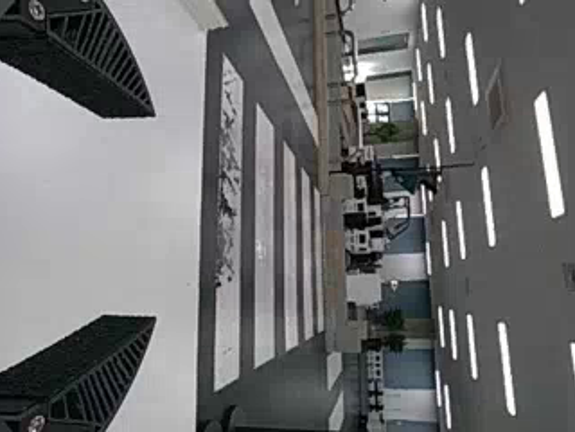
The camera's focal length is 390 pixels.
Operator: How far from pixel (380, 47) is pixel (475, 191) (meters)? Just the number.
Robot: 8.548
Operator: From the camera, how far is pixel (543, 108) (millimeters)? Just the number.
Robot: 3854
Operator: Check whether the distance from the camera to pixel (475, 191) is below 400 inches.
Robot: Yes.
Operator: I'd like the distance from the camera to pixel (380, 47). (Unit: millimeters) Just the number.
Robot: 13429
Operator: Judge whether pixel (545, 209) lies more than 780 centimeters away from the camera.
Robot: No.
